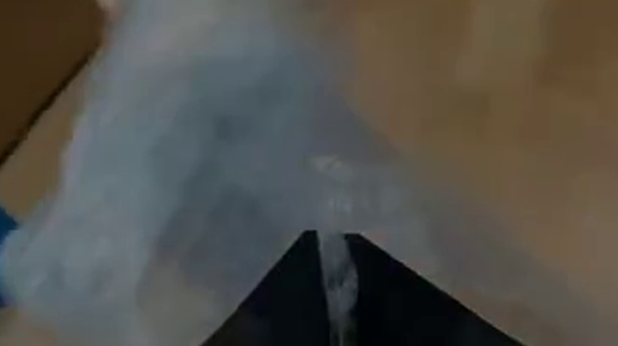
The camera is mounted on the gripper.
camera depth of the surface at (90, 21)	52.7 cm
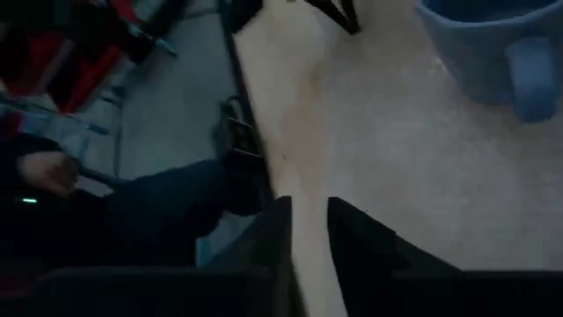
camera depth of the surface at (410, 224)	21.4 cm
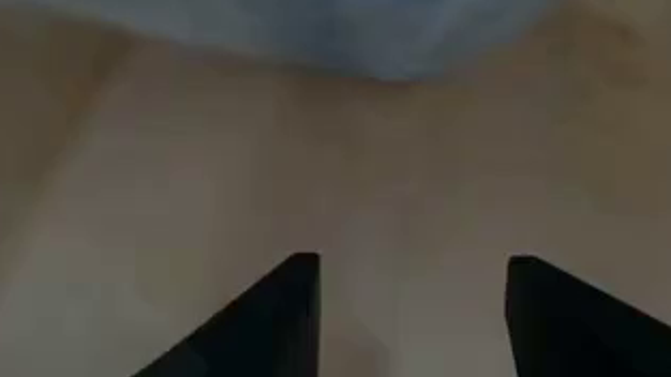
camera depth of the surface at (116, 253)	15.4 cm
